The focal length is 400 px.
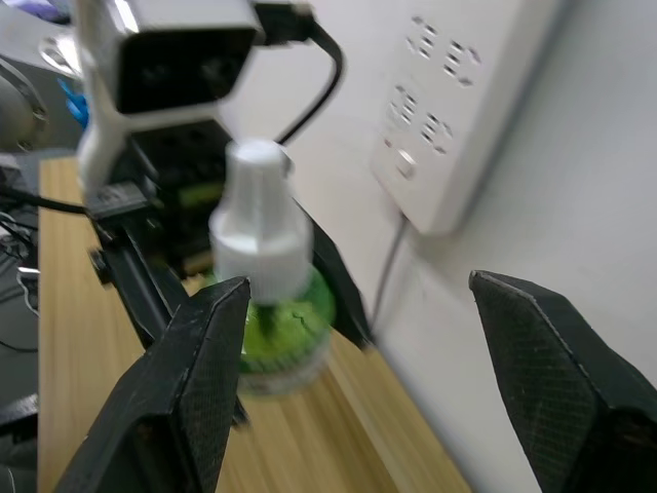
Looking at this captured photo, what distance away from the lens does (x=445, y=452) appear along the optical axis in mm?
339

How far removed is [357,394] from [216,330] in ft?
1.06

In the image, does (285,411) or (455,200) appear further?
(285,411)

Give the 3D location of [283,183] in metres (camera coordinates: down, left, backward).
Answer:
(-0.016, 0.011, -0.103)

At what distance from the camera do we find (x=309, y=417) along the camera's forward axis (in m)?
0.35

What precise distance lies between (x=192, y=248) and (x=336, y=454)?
25.5 centimetres

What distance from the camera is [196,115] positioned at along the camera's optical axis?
0.15 m

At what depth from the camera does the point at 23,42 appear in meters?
0.20

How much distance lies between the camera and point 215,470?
2.87 inches

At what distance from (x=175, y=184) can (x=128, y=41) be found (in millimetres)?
47

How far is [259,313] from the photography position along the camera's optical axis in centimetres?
12.1

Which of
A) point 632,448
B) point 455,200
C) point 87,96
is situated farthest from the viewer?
point 455,200

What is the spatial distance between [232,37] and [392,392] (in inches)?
13.17

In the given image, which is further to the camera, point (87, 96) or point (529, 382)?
point (87, 96)

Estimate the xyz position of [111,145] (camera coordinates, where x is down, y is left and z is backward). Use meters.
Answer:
(-0.035, 0.076, -0.140)

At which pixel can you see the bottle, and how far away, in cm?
(273,308), 12.1 cm

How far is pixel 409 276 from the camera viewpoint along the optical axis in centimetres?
36.7

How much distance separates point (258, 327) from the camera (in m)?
0.12
